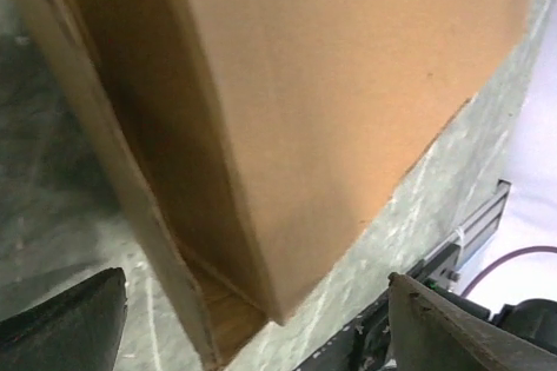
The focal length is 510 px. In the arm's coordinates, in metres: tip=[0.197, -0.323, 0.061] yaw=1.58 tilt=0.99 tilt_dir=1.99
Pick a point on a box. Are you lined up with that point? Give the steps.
Box: pixel (272, 59)
Spot straight below the gripper: (255, 280)
Offset right in the picture ≈ -0.013 m (measured parallel to the ground, though from here the point appears right of the landing spot)
Offset up in the picture ≈ 0.069 m
Picture right, in the arm's axes = (cos(yaw), sin(yaw)) = (cos(1.58), sin(1.58)) = (-0.009, 1.000)
Picture up, in the arm's axes = (-sin(yaw), cos(yaw)) = (-1.000, -0.009)
Move = offset right × picture right + offset up × picture up = -0.013 × (-0.009, 1.000) + 0.069 × (-1.000, -0.009) = (-0.069, -0.014) m
Target = tip + move = (0.197, -0.323) + (-0.069, -0.014) = (0.128, -0.337) m
Length of the move = √((-0.069)² + (-0.014)²) = 0.070 m
Lined up (within 0.02 m)? 0.070 ≥ 0.02, so no
